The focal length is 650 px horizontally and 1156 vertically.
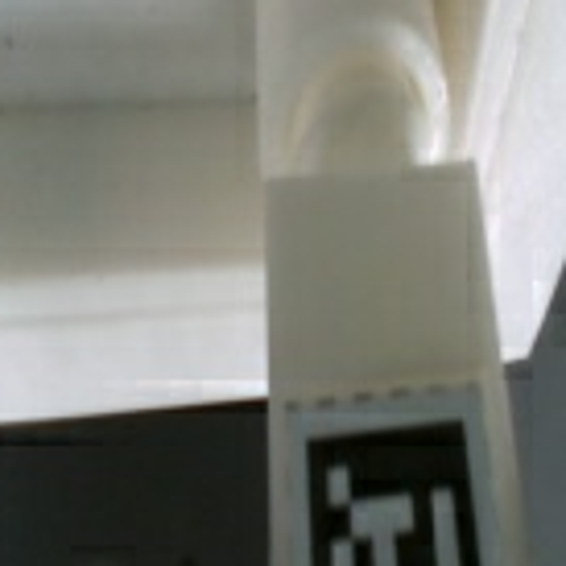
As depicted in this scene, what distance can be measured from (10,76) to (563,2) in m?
0.104

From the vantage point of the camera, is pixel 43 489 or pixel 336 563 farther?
pixel 43 489

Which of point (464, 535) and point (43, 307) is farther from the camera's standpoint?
point (43, 307)

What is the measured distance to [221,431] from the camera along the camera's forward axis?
0.701ft

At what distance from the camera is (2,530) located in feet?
0.776

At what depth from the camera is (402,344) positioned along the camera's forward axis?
0.278ft

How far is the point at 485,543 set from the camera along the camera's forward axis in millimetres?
77

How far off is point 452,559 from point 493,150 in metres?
0.052

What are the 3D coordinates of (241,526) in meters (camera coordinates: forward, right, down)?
(0.248, -0.015, 0.051)

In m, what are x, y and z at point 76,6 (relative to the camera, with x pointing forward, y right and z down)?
(0.128, -0.039, -0.030)

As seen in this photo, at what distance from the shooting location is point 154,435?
0.212 meters

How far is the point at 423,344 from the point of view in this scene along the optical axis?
8.4 cm

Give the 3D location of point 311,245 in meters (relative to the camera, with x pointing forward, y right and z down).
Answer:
(0.090, 0.004, -0.003)

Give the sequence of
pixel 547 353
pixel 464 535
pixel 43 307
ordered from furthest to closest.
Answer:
pixel 547 353 > pixel 43 307 > pixel 464 535

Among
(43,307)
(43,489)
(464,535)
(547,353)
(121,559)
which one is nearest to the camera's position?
(464,535)

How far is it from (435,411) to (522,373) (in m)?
0.139

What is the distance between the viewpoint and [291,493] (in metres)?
0.080

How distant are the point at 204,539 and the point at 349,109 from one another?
17.1cm

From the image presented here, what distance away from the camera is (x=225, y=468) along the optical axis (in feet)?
0.738

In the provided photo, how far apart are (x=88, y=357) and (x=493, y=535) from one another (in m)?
0.089

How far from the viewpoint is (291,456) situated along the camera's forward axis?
8.2 cm

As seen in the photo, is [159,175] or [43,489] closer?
[159,175]

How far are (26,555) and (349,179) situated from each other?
0.196m
